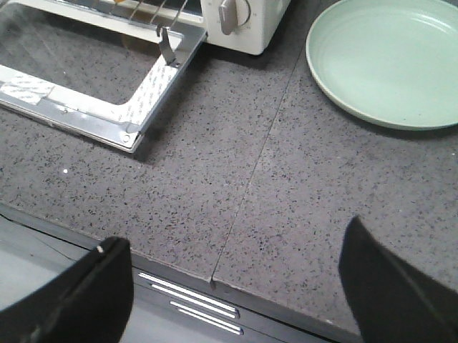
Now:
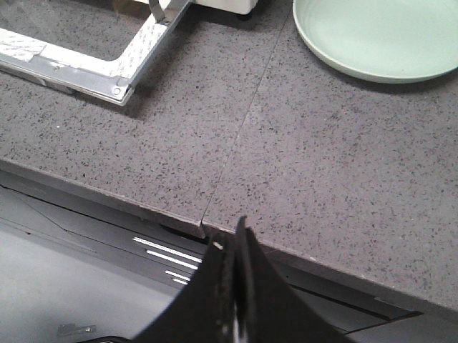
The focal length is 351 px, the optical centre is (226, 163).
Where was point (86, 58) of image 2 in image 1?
[95, 101]
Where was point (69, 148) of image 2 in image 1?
[76, 194]
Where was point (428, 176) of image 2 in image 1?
[449, 231]
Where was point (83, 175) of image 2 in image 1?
[90, 224]
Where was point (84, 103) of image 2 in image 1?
[92, 145]
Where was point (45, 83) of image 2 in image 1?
[52, 125]
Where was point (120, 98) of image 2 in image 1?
[129, 146]
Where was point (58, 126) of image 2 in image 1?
[65, 170]
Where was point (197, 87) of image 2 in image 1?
[207, 130]
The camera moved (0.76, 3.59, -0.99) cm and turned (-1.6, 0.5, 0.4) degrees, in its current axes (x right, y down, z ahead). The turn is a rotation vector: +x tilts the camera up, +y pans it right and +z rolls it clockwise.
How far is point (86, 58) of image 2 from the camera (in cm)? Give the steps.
Same point in image 1: (95, 101)
Lens distortion: small
With the camera's turn undone = (95, 101) rotated by (1.6, -0.5, -0.4) degrees = (90, 92)
Disparity in y = 92 - 58 = 34 px
Pixels from centre = 92 - 163 = -71 px
Depth = (focal length × move down - pixels from centre × move ahead) / disparity = (351 × 3.59 - (-71) × (-0.99)) / 34 = (1260.09 - 70.29) / 34 = 1189.8 / 34 = 35.0 cm
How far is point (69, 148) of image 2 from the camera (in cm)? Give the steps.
Same point in image 1: (76, 194)
Lens distortion: small
With the camera's turn undone = (76, 194) rotated by (1.6, -0.5, -0.4) degrees = (73, 185)
Disparity in y = 185 - 148 = 37 px
Pixels from centre = 185 - 163 = 22 px
Depth = (focal length × move down - pixels from centre × move ahead) / disparity = (351 × 3.59 - 22 × (-0.99)) / 37 = (1260.09 - (-21.78)) / 37 = 1281.87 / 37 = 34.6 cm
